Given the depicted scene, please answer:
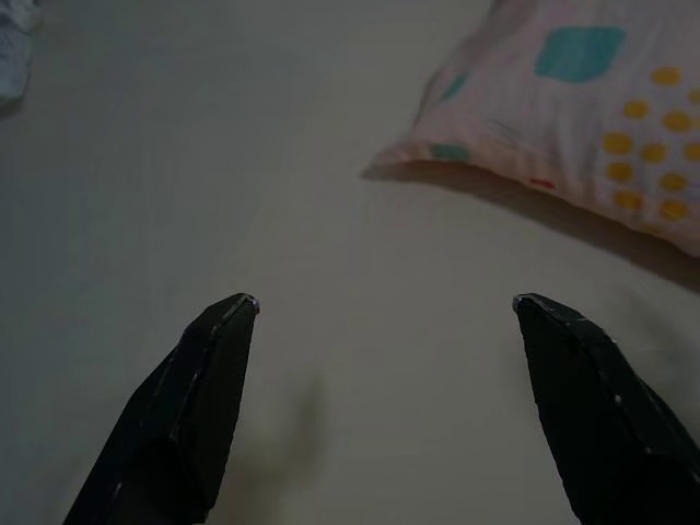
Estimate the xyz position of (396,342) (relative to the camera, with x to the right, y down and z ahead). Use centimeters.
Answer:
(3.4, 6.0, 34.4)

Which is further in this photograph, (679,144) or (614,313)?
(614,313)

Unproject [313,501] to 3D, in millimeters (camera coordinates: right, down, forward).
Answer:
(-25, 159, 302)

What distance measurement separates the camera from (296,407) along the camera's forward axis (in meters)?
0.331

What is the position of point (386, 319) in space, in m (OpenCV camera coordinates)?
(0.027, 0.044, 0.354)

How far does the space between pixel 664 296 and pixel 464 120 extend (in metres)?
0.202

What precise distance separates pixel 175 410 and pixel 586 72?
0.341m

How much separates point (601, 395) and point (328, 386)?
276mm

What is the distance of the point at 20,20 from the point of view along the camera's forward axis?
64.6 cm

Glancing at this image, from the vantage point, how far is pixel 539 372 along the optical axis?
0.099m

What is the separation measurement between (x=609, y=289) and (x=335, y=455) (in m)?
0.241

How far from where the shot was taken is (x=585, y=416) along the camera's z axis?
79mm

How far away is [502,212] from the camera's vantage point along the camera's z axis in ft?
1.269

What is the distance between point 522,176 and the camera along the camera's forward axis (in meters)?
0.338

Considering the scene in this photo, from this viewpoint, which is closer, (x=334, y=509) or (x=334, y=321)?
(x=334, y=509)

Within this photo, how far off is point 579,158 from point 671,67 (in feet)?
0.250

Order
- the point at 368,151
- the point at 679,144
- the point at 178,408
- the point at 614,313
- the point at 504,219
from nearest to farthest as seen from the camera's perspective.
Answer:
the point at 178,408 < the point at 679,144 < the point at 614,313 < the point at 504,219 < the point at 368,151

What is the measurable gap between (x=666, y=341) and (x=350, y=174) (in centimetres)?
28.9

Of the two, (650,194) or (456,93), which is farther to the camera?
(456,93)

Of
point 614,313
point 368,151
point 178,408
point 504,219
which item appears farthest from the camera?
point 368,151

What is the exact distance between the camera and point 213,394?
81 millimetres

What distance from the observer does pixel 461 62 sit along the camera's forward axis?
1.241 ft

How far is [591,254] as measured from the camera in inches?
14.19
